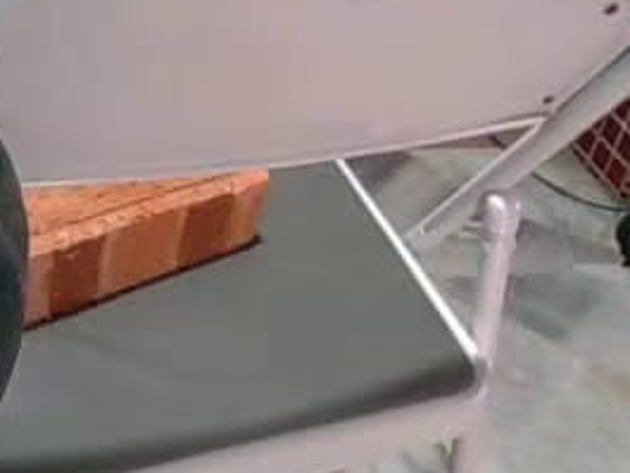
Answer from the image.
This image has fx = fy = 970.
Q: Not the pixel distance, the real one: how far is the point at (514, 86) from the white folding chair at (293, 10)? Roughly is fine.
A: 7 inches.
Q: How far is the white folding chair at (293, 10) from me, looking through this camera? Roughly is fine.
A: 14 inches.
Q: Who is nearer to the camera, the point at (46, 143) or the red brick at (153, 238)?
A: The point at (46, 143).
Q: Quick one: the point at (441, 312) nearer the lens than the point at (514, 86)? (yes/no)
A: No.
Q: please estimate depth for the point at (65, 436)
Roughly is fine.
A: 22 inches.
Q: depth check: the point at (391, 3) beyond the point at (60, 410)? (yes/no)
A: No.
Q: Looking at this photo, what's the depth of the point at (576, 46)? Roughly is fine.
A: 19 inches.
